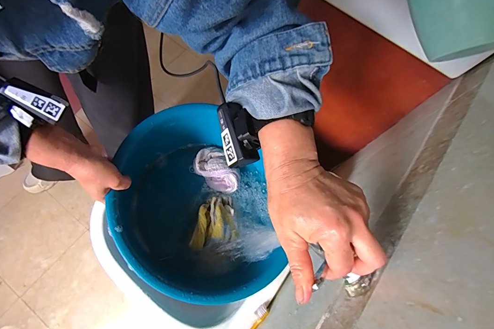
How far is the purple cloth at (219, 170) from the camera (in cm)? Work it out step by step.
Edge pixels: (198, 151), (236, 190)
Actual span ≈ 11.3 cm
Apparent span = sqrt((236 - 198)^2 + (190 - 151)^2) = 54 px
Focal length ≈ 280 px
Distance from the camera = focal length * actual span / apparent span = 280 * 11.3 / 54 = 58.6 cm
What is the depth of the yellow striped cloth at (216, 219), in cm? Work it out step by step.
Edge pixels: (218, 194), (217, 242)
Actual span ≈ 9.4 cm
Apparent span = sqrt((218 - 217)^2 + (242 - 194)^2) = 48 px
Distance from the camera = focal length * actual span / apparent span = 280 * 9.4 / 48 = 54.8 cm
